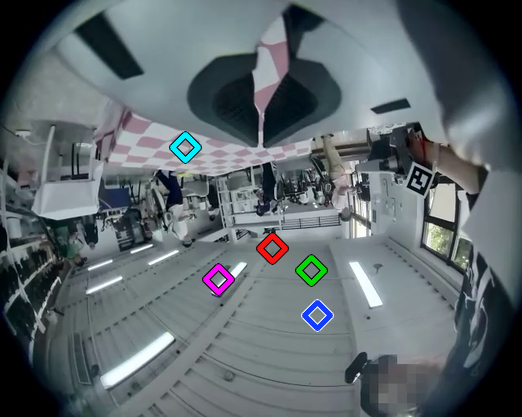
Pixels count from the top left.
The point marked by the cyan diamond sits thirty-eight centimetres from the camera.
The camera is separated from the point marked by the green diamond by two hundred seventy-two centimetres.
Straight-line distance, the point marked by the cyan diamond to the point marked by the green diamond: three hundred thirty-six centimetres.
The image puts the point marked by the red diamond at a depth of four hundred twenty centimetres.
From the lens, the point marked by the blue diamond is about one hundred forty-seven centimetres away.
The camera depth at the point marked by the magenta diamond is two hundred ninety centimetres.
